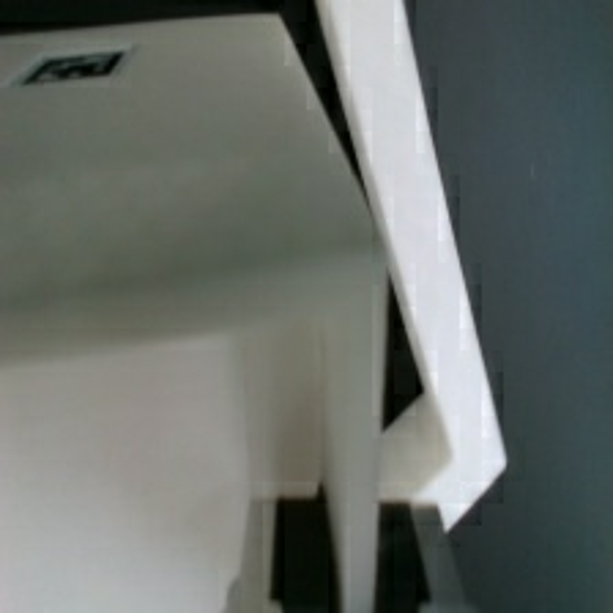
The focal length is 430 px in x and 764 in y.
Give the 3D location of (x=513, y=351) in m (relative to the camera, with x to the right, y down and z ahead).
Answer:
(0.098, 0.014, 0.211)

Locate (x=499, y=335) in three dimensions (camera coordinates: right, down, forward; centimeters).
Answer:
(9.0, 0.9, 20.7)

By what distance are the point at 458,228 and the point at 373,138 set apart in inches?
2.53

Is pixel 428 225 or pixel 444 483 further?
pixel 444 483

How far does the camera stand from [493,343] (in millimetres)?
208

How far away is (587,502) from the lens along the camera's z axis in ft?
0.811

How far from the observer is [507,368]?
8.38 inches

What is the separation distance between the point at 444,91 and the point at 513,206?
46mm

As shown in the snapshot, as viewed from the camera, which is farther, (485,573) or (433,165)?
(485,573)

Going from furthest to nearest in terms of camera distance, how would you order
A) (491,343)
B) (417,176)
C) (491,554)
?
(491,554) > (491,343) > (417,176)

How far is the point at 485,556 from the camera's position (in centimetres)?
24.4

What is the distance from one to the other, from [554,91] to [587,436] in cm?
11.5

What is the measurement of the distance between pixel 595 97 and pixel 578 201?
1.02 inches

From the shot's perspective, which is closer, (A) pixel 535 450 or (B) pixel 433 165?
(B) pixel 433 165

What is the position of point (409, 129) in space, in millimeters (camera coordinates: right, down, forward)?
(33, -32, 144)

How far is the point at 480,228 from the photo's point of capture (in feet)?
0.625

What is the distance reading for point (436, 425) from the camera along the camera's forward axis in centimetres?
19.9

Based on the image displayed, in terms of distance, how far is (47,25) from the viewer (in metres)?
0.142

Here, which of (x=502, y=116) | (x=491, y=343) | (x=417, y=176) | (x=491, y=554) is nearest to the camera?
(x=417, y=176)

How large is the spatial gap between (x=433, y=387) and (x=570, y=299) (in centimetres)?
8.6

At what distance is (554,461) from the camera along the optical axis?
23.4 cm

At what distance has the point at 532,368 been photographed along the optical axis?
21.5 centimetres

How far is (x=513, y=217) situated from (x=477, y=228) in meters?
0.017
